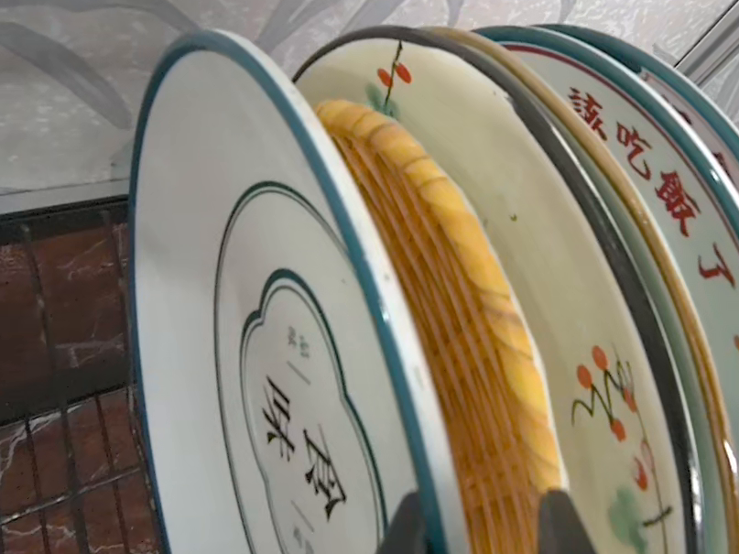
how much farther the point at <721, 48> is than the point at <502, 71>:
19.2 inches
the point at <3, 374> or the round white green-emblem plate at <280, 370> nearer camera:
The round white green-emblem plate at <280, 370>
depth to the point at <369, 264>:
3.5 inches
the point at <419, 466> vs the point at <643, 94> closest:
The point at <419, 466>
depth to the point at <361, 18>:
17.9 inches
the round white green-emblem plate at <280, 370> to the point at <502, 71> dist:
3.5 inches
